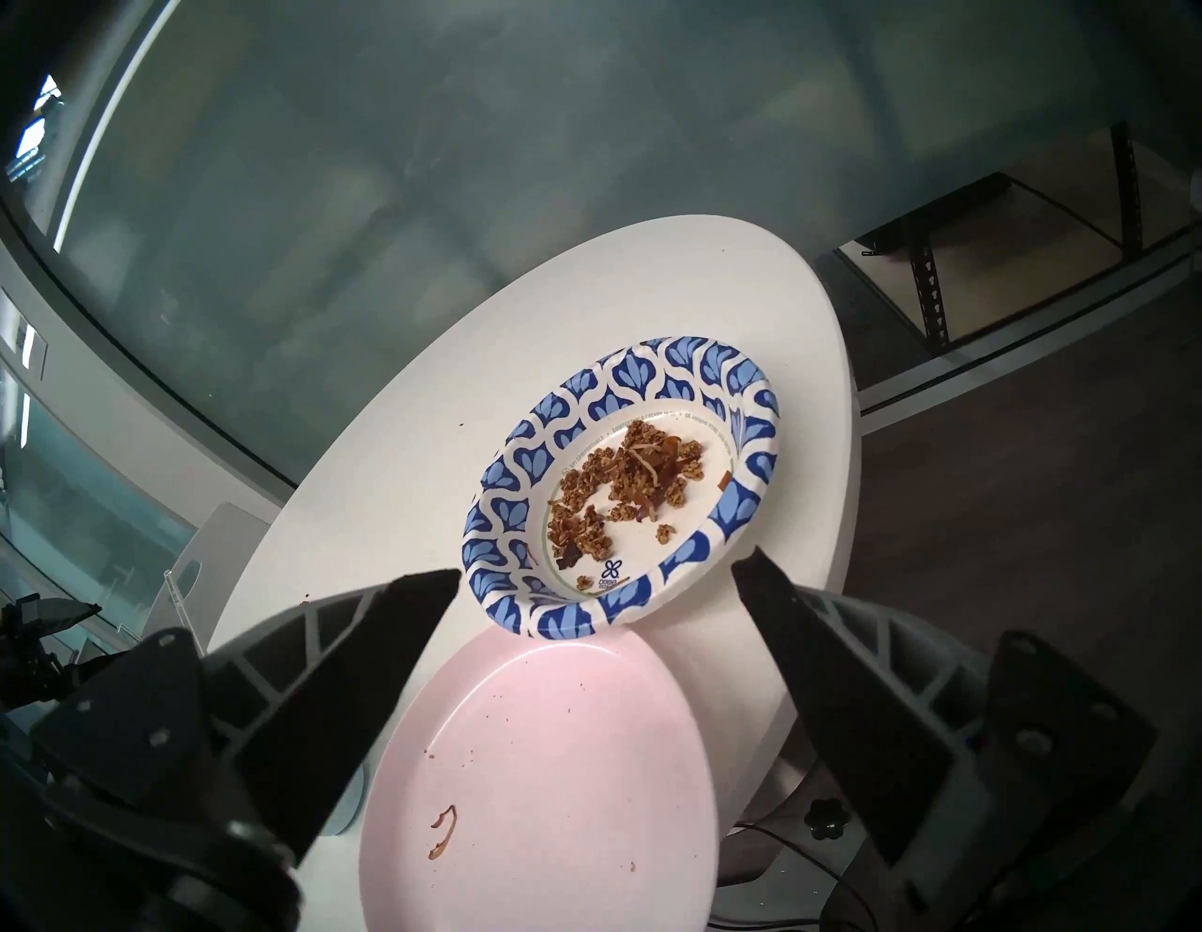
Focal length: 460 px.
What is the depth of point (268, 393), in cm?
107.7
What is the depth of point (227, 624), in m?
0.579
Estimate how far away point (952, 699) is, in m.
0.058
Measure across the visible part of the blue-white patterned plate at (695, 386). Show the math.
Real size ≈ 16.7 cm
Opposite edges: (475, 596), (767, 379)
Size in the image = √((767 − 475)² + (596 − 379)²) = 364 px
